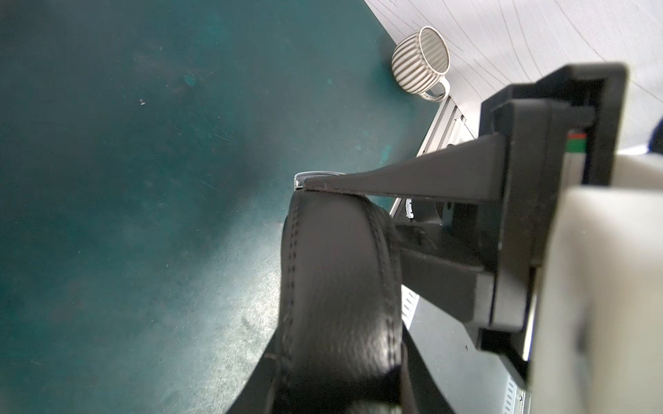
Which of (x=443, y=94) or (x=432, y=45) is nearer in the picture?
(x=432, y=45)

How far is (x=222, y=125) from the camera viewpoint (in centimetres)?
28.7

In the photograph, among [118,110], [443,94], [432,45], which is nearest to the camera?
[118,110]

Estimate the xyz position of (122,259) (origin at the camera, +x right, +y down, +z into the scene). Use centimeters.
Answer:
(-20.1, 5.2, 22.5)

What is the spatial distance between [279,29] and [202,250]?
0.311m

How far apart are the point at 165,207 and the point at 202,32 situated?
8.23 inches

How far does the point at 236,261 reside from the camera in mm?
276

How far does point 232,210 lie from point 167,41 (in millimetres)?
198

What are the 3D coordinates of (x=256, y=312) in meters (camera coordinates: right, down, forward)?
(-0.087, 0.124, 0.279)

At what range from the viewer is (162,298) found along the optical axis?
236mm

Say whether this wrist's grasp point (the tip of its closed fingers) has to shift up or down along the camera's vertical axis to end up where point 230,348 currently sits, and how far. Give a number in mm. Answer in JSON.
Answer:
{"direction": "down", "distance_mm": 104}

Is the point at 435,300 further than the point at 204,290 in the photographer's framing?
No

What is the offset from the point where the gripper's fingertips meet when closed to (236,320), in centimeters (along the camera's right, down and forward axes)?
(-10.7, 7.7, 17.2)

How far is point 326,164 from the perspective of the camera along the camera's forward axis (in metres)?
0.355

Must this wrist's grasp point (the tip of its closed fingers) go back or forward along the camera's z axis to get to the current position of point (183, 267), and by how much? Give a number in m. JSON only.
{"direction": "forward", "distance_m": 0.153}

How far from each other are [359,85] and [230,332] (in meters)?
0.400

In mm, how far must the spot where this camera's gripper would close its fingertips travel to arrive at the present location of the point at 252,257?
212

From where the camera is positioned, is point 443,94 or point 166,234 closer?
point 166,234

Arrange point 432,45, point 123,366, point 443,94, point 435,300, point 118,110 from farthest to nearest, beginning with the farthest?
point 443,94, point 432,45, point 118,110, point 123,366, point 435,300

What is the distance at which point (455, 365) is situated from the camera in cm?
44.0

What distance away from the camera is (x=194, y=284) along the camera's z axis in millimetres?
251

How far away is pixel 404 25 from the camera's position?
0.489 meters

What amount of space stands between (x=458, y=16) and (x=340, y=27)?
0.237m

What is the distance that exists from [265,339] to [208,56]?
335 millimetres

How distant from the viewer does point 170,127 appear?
0.851 ft

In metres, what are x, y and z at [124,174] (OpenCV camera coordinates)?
(-0.207, -0.027, 0.234)

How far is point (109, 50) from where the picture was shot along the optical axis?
0.791 ft
